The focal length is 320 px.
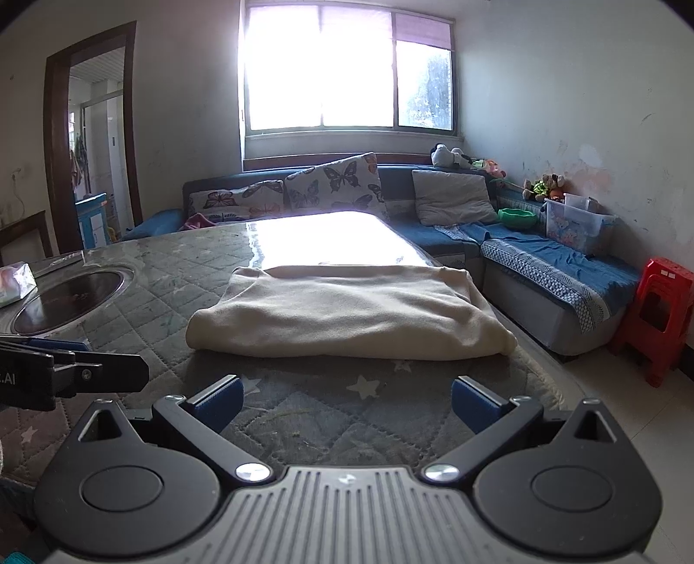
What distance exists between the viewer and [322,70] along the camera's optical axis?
98.20 inches

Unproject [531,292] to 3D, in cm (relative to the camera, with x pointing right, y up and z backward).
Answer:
(90.8, 3.1, -139.8)

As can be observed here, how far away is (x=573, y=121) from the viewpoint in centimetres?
155.3

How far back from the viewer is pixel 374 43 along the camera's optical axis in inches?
95.93

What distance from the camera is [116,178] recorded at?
3531 mm

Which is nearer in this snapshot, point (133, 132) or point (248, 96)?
point (133, 132)

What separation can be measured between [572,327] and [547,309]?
0.524ft

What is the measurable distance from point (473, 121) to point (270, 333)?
3.282 meters

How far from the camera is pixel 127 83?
153.0cm

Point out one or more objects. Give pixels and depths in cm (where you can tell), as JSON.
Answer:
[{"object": "blue sofa", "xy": [512, 242], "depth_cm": 165.8}, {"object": "tissue pack", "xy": [15, 282]}, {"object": "red stool", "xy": [659, 312]}]

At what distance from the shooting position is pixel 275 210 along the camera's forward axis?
6.457 ft

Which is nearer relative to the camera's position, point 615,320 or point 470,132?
point 615,320

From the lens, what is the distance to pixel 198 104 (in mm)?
1784

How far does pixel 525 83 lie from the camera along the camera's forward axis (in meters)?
1.855

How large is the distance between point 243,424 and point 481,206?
2.323 metres

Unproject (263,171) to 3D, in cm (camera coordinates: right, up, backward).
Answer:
(-55.7, 86.1, -202.5)

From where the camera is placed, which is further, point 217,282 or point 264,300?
point 217,282

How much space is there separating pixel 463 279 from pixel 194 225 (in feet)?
5.526
